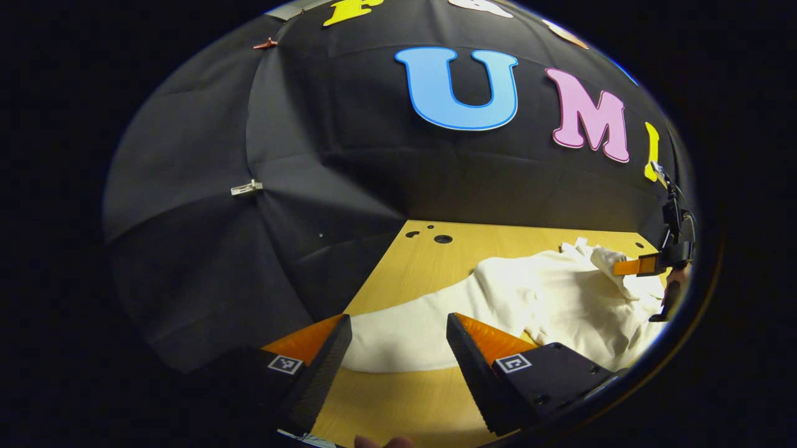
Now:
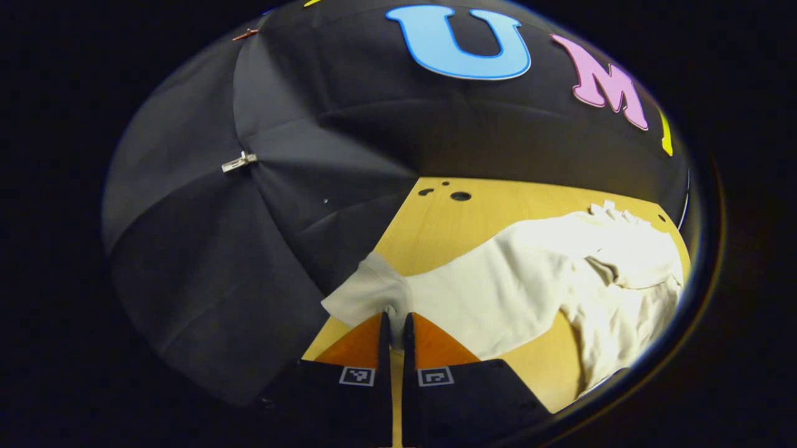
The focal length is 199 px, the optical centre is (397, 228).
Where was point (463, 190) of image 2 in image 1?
[445, 233]
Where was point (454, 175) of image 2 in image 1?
[439, 219]
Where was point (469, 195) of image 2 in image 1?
[451, 238]
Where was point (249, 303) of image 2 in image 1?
[241, 320]
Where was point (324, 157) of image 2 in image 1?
[323, 194]
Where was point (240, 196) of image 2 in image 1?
[244, 220]
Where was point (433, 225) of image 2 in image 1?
[416, 263]
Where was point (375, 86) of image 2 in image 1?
[377, 133]
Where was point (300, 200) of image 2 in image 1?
[298, 231]
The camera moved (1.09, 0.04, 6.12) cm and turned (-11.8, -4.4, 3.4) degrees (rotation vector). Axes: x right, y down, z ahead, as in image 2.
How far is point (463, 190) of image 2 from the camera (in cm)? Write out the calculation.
Match in image 1: (445, 233)
Lens distortion: small
Without the rotation = (445, 233) rotated by (11.8, 4.4, -3.4) degrees = (462, 188)
Shift in y = 188 - 190 = -2 px, too small to triangulate
Estimated depth ≈ 52.2 cm
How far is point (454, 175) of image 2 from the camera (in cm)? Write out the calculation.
Match in image 1: (439, 219)
Lens distortion: too large to triangulate
Estimated depth ≈ 57.0 cm
